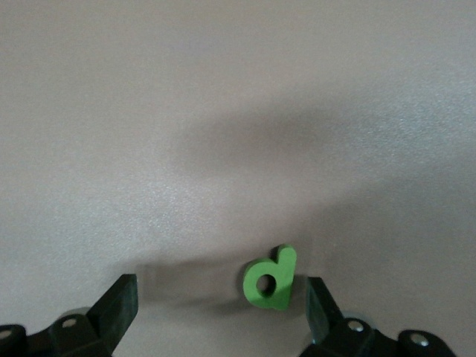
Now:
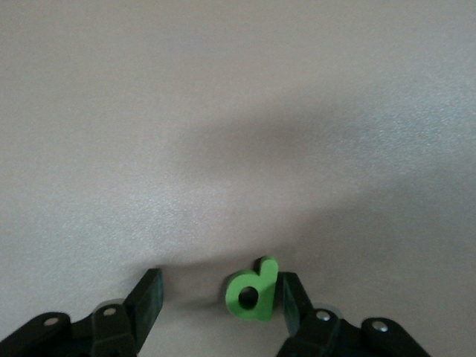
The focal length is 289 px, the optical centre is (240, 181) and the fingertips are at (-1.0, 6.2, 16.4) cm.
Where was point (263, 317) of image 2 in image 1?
[281, 305]
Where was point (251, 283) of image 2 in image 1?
[269, 271]
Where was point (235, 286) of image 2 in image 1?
[252, 274]
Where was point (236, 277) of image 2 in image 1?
[254, 265]
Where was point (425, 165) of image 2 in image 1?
[445, 154]
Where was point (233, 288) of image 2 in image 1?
[251, 276]
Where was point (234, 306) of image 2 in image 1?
[251, 293]
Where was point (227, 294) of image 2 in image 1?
[244, 281]
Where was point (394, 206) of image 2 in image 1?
[413, 195]
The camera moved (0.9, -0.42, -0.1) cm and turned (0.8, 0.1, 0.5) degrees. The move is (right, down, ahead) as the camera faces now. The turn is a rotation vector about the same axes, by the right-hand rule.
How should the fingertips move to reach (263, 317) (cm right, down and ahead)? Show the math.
In image 1: (281, 305)
Lens distortion: small
Corrected for the turn = (281, 305) rotated by (-0.8, -0.1, -0.5) degrees = (282, 309)
Shift in x = 282 - 263 = 19 px
Pixels from centre = 282 - 240 = 42 px
Depth = (focal length * move right - pixels from centre * move ahead) / shift = (289 * 0.9 - 42 * (-0.1)) / 19 = (260.1 - (-4.2)) / 19 = 264.3 / 19 = 13.9 cm
Right of the camera = (x - centre x) * depth / focal length = (263 - 240) * 13.9 / 289 = 1.1 cm
Down from the camera = (y - centre y) * depth / focal length = (317 - 181) * 13.9 / 289 = 6.5 cm
Offset = (right, down, depth) - fingertips = (1.1, 6.5, 13.9) - (-1.0, 6.2, 16.4) = (2.1, 0.3, -2.5) cm
Would closing now pinch that exact spot? maybe
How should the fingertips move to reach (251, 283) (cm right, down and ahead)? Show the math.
In image 1: (269, 271)
Lens distortion: small
Corrected for the turn = (269, 271) rotated by (-0.8, -0.1, -0.5) degrees = (269, 275)
Shift in x = 269 - 251 = 18 px
Pixels from centre = 269 - 240 = 29 px
Depth = (focal length * move right - pixels from centre * move ahead) / shift = (289 * 0.9 - 29 * (-0.1)) / 18 = (260.1 - (-2.9)) / 18 = 263 / 18 = 14.6 cm
Right of the camera = (x - centre x) * depth / focal length = (251 - 240) * 14.6 / 289 = 0.6 cm
Down from the camera = (y - centre y) * depth / focal length = (283 - 181) * 14.6 / 289 = 5.2 cm
Offset = (right, down, depth) - fingertips = (0.6, 5.2, 14.6) - (-1.0, 6.2, 16.4) = (1.6, -1.0, -1.8) cm
Would closing now pinch that exact spot? maybe
